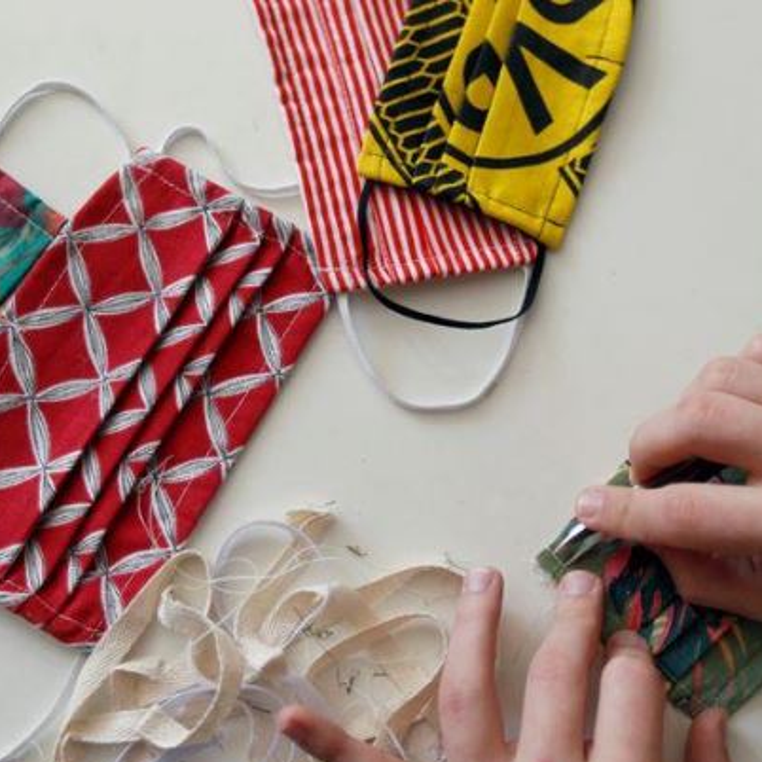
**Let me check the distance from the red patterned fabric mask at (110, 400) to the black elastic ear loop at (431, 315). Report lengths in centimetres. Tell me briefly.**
Roughly 13.8 cm.

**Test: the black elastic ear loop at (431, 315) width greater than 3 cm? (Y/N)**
Y

